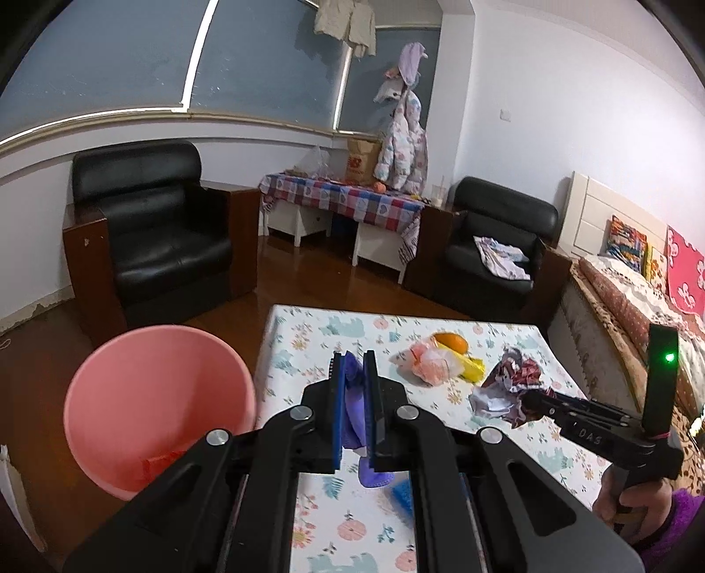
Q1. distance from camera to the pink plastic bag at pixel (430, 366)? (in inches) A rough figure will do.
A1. 13 inches

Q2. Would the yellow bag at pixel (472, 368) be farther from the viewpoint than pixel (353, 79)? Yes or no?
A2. no

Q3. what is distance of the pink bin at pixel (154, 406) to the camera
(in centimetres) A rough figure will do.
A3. 28 centimetres

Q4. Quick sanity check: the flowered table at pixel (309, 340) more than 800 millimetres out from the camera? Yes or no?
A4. no

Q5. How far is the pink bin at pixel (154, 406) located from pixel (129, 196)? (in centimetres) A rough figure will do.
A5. 123 centimetres

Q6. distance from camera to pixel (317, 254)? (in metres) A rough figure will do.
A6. 1.96 metres

